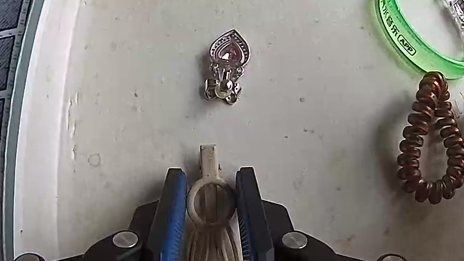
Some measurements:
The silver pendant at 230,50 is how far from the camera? Roughly 14.3 cm.
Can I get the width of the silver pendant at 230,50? That'd be about 1.5 cm.
